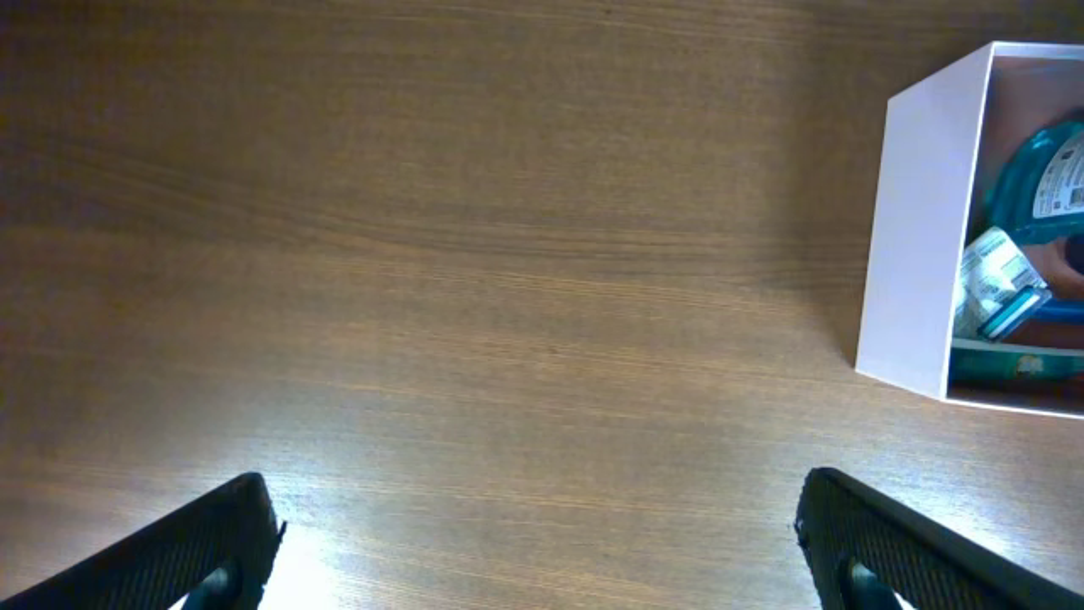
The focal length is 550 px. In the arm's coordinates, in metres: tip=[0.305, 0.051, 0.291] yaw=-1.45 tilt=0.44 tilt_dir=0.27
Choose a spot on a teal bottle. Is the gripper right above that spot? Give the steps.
Teal bottle: pixel (1037, 195)
Where the gripper would land: (572, 344)
Error right in the image ≈ 0.285 m
Error up in the image ≈ 0.098 m
Image right, in the arm's axes = (cos(yaw), sin(yaw)) = (cos(-1.45), sin(-1.45)) = (0.121, -0.993)
Image up, in the arm's axes = (-sin(yaw), cos(yaw)) = (0.993, 0.121)
Move = error right × image right + error up × image up = 0.285 × (0.121, -0.993) + 0.098 × (0.993, 0.121) = (0.132, -0.271) m
Target = tip + move = (0.305, 0.051) + (0.132, -0.271) = (0.437, -0.220) m
Length of the move = √(0.132² + (-0.271)²) = 0.301 m
Lined up (within 0.02 m)? 0.301 ≥ 0.02, so no
